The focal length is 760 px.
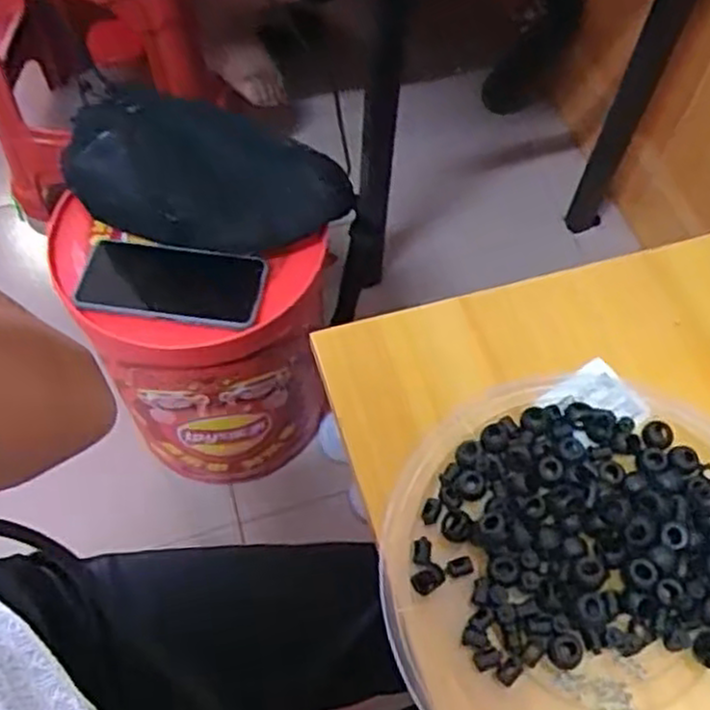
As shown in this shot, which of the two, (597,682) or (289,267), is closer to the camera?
(597,682)

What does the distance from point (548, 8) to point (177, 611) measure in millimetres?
1076

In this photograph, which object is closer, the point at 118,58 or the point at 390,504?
the point at 390,504

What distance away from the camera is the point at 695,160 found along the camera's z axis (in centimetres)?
108.8

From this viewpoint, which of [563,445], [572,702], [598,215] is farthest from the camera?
[598,215]

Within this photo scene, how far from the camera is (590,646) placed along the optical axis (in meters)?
0.392

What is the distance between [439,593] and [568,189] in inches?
35.94

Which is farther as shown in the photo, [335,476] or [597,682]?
[335,476]

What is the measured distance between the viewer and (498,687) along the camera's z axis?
38.7cm

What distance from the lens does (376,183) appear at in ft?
3.411

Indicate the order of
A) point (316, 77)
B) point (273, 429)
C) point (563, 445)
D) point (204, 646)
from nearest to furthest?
point (563, 445), point (204, 646), point (273, 429), point (316, 77)

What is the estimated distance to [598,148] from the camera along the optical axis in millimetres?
1106

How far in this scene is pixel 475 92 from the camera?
4.492 ft

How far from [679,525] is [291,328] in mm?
401

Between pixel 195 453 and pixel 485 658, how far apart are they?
0.545 metres

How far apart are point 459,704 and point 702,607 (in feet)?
0.458

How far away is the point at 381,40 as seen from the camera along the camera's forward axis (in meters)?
1.240

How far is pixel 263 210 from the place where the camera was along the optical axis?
69.6cm

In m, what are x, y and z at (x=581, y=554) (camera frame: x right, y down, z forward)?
(0.124, 0.109, 0.414)

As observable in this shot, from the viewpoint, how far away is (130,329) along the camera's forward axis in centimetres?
66.7

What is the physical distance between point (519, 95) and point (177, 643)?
1.161m

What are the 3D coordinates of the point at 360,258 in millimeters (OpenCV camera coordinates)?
(6, -106, 828)

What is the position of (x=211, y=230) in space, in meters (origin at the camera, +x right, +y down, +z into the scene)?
(-0.133, -0.115, 0.698)
